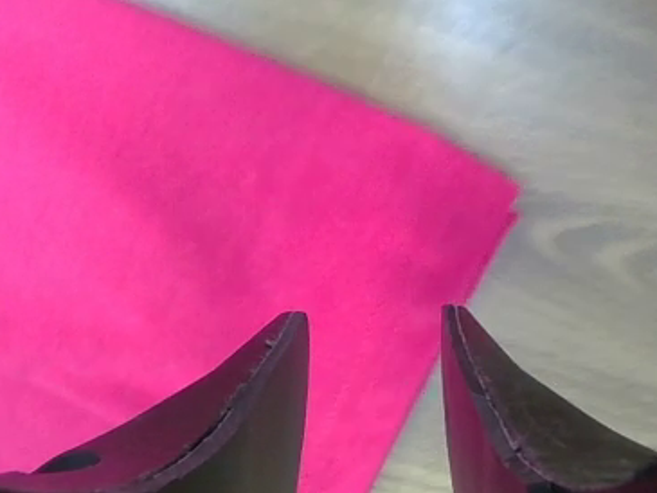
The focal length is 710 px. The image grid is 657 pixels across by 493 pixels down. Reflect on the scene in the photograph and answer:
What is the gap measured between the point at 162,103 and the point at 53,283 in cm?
6.3

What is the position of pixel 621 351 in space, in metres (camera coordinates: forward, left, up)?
(0.215, -0.092, -0.033)

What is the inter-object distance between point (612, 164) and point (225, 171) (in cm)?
10.9

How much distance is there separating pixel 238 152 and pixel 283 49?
0.100 feet

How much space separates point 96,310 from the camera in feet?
0.707

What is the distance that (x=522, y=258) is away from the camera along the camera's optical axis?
0.206 metres

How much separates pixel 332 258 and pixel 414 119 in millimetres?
46

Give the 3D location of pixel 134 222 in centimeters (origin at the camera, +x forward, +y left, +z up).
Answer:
(20.6, 5.4, 0.7)

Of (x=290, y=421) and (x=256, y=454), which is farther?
(x=290, y=421)

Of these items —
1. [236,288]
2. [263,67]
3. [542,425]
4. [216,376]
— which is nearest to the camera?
[542,425]

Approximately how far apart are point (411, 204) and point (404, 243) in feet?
0.039

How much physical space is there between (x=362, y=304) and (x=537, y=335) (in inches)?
2.15

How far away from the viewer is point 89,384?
0.224m

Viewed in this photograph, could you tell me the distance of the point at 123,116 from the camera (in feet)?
0.642

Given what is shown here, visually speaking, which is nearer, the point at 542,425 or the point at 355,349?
the point at 542,425

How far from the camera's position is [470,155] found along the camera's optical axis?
19.6cm

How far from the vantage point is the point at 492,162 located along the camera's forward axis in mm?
196

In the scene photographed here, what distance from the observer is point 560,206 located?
0.655ft

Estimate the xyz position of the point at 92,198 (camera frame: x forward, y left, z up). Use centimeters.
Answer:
(20.4, 6.5, 1.3)

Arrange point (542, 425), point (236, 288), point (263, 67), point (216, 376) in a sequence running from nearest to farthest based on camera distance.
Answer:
1. point (542, 425)
2. point (216, 376)
3. point (263, 67)
4. point (236, 288)

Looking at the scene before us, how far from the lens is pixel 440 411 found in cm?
22.4

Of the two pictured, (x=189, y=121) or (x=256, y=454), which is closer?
(x=256, y=454)

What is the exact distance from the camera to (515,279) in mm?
208
